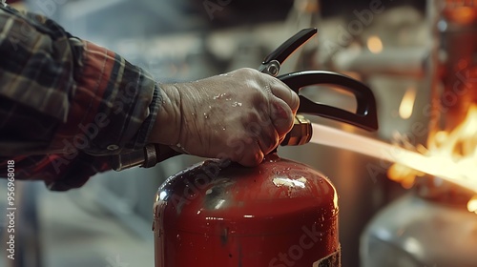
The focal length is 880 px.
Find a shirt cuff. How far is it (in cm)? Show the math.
Location: (108, 106)
Edge pixels: (91, 154), (124, 59)
Size in the image = sqrt((124 - 91)^2 + (154 - 59)^2) = 101 px
True size ≈ 8.4 cm
Depth = focal length * true size / size in the image = 880 * 8.4 / 101 = 73.2 cm
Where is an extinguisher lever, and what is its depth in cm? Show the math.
Location: (330, 112)
Edge pixels: (280, 75), (377, 115)
Size in the image = sqrt((377 - 280)^2 + (115 - 75)^2) = 105 px
True size ≈ 10.4 cm
Depth = focal length * true size / size in the image = 880 * 10.4 / 105 = 87.2 cm
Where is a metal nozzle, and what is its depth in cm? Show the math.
Location: (299, 133)
Edge pixels: (289, 145), (307, 119)
Size in the image = sqrt((307 - 289)^2 + (145 - 119)^2) = 32 px
True size ≈ 3.0 cm
Depth = focal length * true size / size in the image = 880 * 3.0 / 32 = 82.5 cm
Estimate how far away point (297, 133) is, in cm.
84.9
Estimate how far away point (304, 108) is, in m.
0.86
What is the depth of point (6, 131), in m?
0.71
